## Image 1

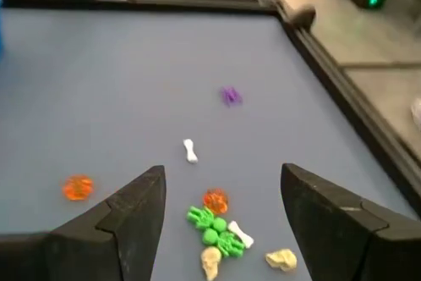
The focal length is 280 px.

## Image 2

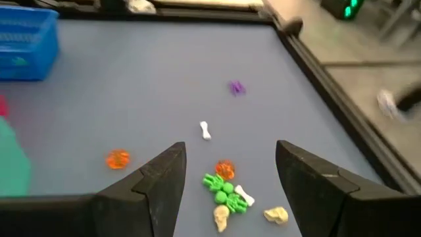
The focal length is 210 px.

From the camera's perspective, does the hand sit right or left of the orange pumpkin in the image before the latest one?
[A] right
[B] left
[A]
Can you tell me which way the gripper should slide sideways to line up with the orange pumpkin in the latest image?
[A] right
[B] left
[B]
